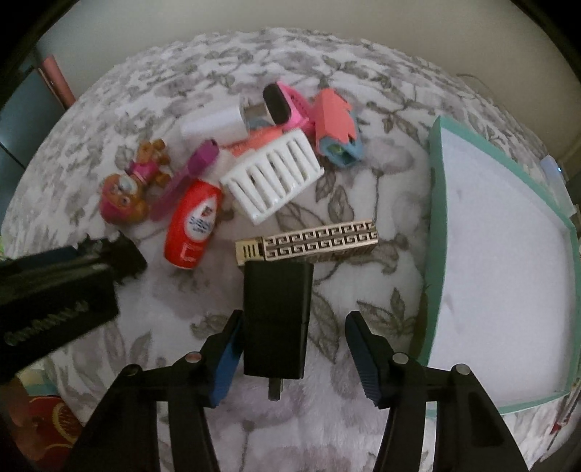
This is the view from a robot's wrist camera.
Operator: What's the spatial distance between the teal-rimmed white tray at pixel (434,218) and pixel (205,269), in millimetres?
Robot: approx. 155 mm
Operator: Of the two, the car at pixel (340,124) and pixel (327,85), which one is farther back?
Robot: pixel (327,85)
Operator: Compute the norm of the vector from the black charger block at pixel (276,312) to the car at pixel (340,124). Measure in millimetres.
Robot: approx. 128 mm
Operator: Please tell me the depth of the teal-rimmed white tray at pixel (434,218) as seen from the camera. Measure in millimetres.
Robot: approx. 129 mm
